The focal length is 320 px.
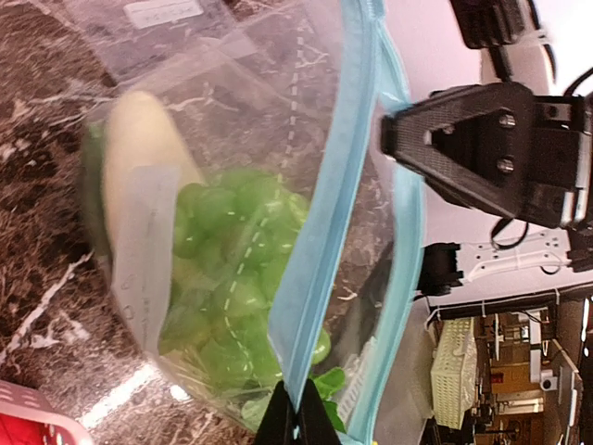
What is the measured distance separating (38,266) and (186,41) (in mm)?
276

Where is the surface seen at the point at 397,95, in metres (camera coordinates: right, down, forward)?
(0.045, -0.053, 0.119)

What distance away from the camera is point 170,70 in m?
0.281

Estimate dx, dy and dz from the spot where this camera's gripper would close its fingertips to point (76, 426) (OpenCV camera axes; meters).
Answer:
(-0.097, 0.036, 0.007)

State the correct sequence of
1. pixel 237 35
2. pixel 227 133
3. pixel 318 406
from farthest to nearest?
1. pixel 237 35
2. pixel 227 133
3. pixel 318 406

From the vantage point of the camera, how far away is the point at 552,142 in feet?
0.370

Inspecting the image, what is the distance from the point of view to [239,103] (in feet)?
1.131

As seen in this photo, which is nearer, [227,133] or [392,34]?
[227,133]

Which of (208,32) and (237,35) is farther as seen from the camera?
(237,35)

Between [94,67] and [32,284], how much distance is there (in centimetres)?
18.3

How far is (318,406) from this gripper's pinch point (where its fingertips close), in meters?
0.021

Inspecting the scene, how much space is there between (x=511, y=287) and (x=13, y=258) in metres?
0.894

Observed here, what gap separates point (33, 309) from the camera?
156mm

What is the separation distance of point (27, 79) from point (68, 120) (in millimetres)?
51

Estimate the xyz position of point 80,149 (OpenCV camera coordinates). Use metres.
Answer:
(-0.159, -0.056, 0.202)

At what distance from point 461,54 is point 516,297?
1.925 feet

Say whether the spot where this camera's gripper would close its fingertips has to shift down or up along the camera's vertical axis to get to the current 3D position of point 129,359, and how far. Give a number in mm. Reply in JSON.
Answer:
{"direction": "down", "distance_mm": 47}

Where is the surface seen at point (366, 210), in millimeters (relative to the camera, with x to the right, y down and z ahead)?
(142, -24, 569)

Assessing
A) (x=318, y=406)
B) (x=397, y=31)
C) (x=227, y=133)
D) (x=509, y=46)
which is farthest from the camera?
(x=397, y=31)

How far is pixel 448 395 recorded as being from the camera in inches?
25.76

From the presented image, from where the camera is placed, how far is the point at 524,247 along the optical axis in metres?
0.400

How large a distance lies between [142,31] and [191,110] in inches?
4.04

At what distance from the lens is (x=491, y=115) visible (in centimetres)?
12.2

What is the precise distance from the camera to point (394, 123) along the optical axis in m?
0.110

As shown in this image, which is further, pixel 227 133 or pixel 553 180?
pixel 227 133

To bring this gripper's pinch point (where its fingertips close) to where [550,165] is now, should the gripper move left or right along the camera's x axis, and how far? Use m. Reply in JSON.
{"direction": "right", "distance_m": 0.123}

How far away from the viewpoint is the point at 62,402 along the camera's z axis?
153mm
